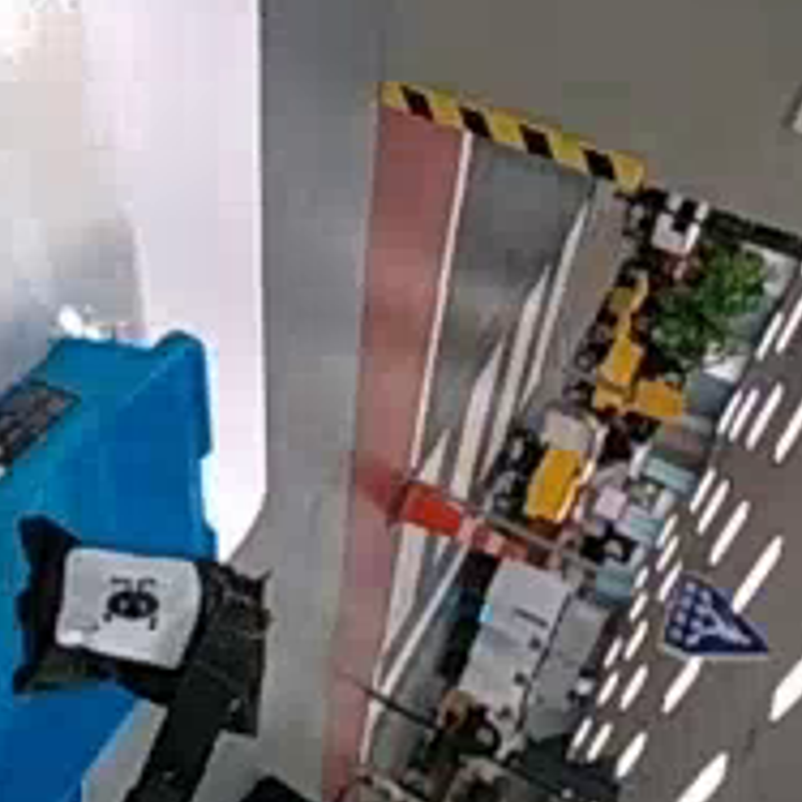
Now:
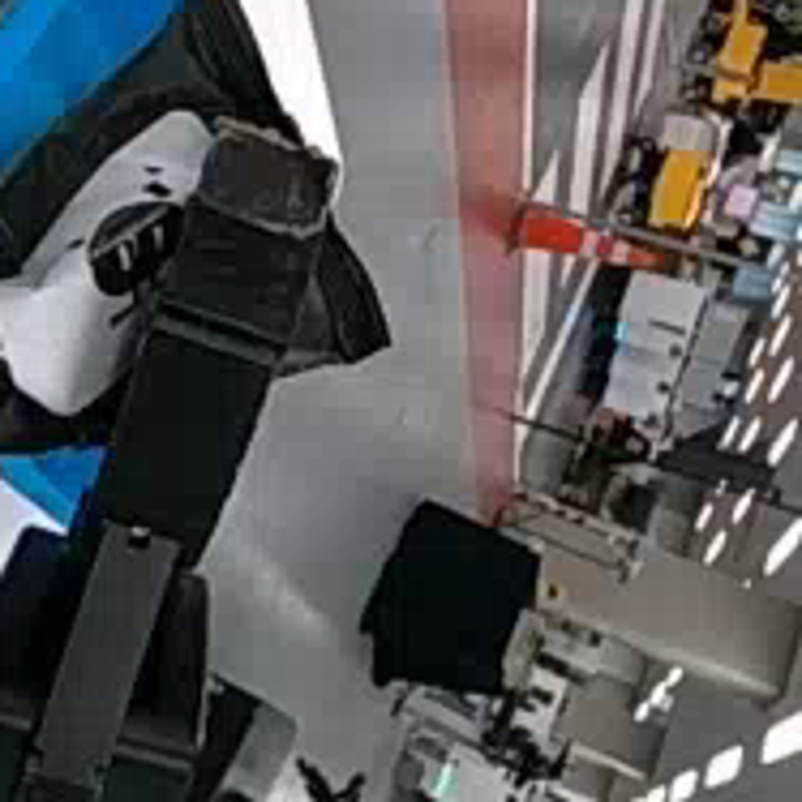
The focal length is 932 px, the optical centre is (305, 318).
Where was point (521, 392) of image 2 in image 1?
[381, 664]
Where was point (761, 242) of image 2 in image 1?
[625, 543]
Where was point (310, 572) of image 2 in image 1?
out of view
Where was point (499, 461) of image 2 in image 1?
[349, 738]
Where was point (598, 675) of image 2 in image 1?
out of view
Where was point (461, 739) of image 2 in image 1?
out of view
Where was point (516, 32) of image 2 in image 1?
[424, 321]
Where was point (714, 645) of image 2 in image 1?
out of view
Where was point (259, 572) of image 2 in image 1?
out of view
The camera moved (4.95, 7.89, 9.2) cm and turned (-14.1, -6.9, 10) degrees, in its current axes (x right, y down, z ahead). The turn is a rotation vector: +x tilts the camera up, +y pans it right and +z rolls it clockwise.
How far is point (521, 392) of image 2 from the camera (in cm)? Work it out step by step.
Same point in image 1: (381, 664)
Lens distortion: small
With the camera's turn undone = (381, 664) rotated by (14.1, 6.9, -10) degrees = (526, 398)
Shift in y = 398 − 392 = 6 px, too small to triangulate
Depth by eye ≈ 670.4 cm
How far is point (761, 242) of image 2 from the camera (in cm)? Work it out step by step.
Same point in image 1: (625, 543)
Lens distortion: small
With the camera's turn undone = (625, 543) rotated by (14.1, 6.9, -10) degrees = (764, 246)
Shift in y = 246 − 242 = 4 px, too small to triangulate
Depth by eye ≈ 896.1 cm
